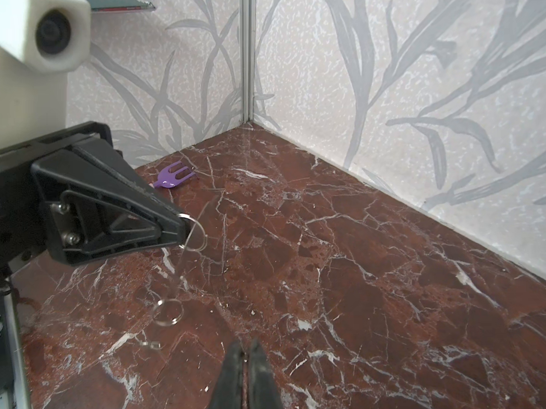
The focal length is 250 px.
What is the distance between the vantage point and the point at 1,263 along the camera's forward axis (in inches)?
4.55

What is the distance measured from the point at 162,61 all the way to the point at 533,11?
2.262 feet

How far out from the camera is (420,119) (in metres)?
0.563

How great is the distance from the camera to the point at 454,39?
479mm

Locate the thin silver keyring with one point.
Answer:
(193, 231)

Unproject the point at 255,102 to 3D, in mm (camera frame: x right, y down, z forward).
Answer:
(-67, -324, 870)

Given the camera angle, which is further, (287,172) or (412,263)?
(287,172)

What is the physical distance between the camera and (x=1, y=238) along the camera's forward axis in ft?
0.378

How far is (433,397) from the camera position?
344 millimetres

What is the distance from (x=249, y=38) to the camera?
0.756 meters

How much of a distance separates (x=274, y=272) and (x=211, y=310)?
0.404 ft

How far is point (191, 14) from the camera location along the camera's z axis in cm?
63.0

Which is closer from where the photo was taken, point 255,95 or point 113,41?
point 113,41

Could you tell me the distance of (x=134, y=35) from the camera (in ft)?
1.834

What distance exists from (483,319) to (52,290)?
0.687m

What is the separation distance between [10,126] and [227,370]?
152 mm

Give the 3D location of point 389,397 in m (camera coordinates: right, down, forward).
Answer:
(0.143, 0.228, 0.338)

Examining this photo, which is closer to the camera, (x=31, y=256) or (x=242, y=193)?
(x=31, y=256)
